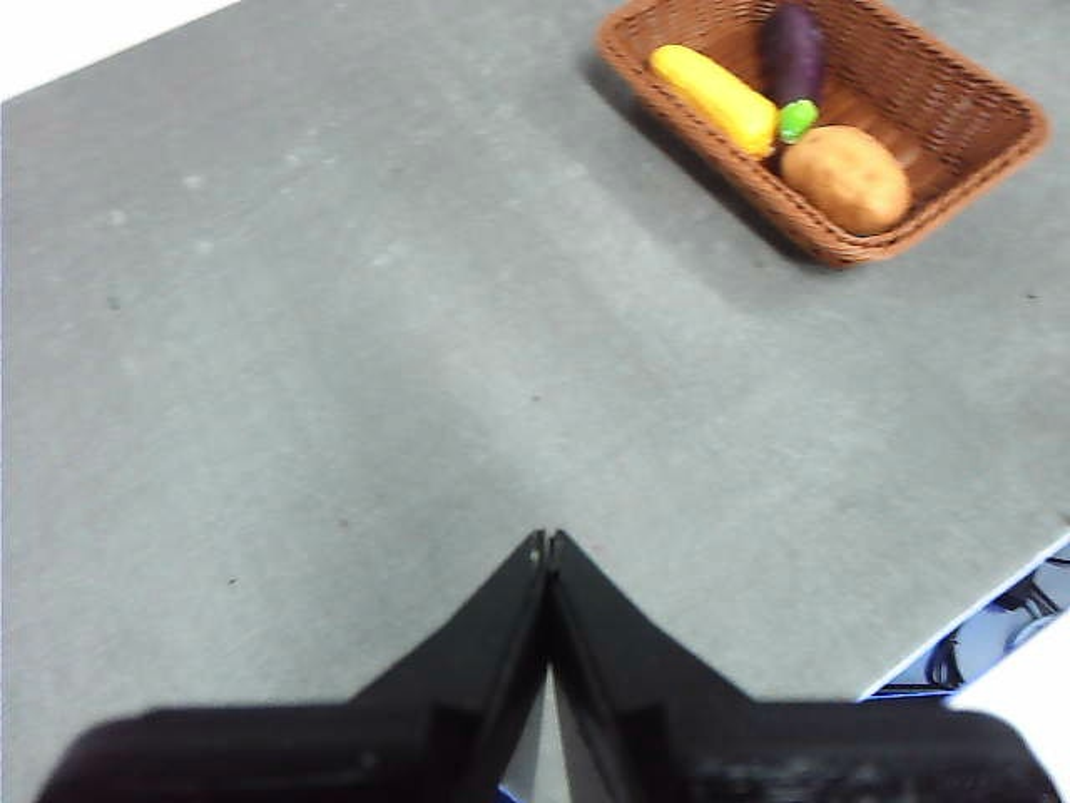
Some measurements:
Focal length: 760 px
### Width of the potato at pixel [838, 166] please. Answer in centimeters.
Approximately 5.7 cm.

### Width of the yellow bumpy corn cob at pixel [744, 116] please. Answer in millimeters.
It measures about 39 mm.

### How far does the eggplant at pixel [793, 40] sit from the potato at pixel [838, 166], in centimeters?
Roughly 14.1 cm.

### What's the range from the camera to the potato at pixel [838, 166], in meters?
Its depth is about 0.520 m.

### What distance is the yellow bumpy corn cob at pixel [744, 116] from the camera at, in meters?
It's about 0.554 m away.

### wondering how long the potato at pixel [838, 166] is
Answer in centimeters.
around 9.0 cm

